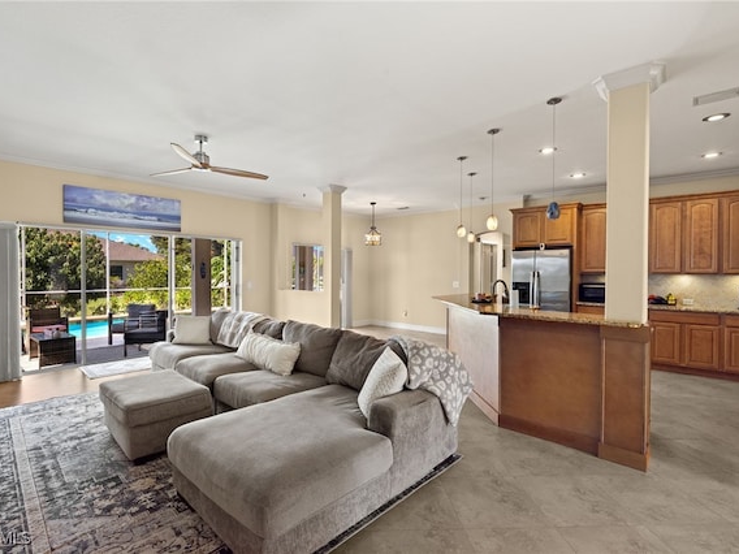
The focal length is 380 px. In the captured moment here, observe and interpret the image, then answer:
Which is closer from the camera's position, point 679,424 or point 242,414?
point 242,414

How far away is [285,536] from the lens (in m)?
1.73

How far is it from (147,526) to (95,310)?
4.57 metres

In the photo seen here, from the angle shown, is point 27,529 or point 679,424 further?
point 679,424

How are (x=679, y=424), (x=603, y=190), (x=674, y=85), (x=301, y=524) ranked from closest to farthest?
(x=301, y=524) → (x=674, y=85) → (x=679, y=424) → (x=603, y=190)

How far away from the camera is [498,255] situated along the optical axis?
773 centimetres

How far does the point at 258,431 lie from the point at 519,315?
2.31 meters

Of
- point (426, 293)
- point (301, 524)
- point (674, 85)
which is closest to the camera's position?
point (301, 524)

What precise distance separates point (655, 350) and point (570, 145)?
131 inches

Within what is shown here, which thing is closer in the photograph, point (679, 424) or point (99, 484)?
point (99, 484)

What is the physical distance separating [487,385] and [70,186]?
602 centimetres

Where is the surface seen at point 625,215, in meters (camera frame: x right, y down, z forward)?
(1.88, -0.46, 2.84)

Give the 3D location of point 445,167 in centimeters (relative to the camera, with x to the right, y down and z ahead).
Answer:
(106, -154, 532)

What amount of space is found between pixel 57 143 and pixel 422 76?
4.19 m

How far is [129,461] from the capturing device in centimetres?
278

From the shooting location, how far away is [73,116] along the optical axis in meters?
3.44

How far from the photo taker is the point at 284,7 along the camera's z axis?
6.68 ft

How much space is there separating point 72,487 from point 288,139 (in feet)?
11.6

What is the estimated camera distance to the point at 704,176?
559 centimetres

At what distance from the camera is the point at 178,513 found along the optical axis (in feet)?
7.25

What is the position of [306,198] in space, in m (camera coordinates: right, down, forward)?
(-1.27, -1.57, 7.45)

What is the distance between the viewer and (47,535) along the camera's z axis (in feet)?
6.53

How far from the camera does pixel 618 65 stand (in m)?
2.67
